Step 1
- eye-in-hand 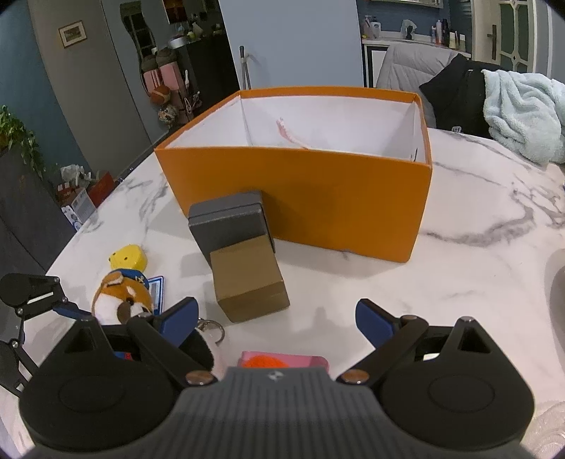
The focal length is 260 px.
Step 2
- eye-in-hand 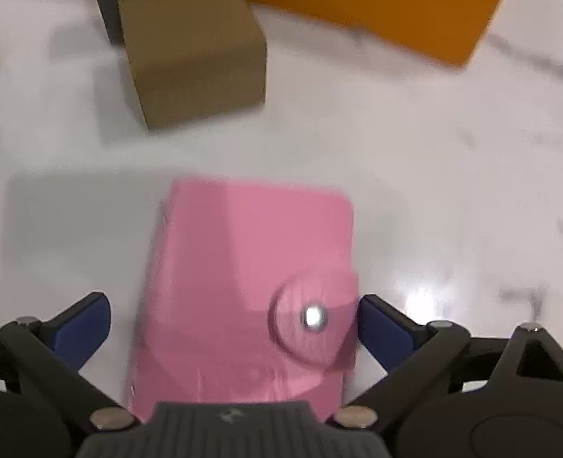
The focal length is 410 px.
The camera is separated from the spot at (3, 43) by 20.8 centimeters.
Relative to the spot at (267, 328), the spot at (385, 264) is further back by 5.1 centimeters.
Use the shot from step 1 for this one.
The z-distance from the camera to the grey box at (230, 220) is 24.0 centimeters.
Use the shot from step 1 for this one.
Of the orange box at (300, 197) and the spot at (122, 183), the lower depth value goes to the orange box at (300, 197).
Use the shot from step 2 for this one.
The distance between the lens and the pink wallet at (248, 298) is 12.5 centimeters.
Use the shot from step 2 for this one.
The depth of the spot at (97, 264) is 16.1 centimeters.
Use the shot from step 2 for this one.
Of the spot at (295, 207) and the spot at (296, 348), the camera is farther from the spot at (295, 207).
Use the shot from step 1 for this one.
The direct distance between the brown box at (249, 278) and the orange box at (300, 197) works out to 8.8 centimeters.
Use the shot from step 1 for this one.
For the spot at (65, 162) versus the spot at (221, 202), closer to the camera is the spot at (221, 202).
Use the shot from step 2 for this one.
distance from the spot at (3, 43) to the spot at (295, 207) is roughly 22.7 centimeters
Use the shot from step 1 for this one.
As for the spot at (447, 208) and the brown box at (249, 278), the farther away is the spot at (447, 208).
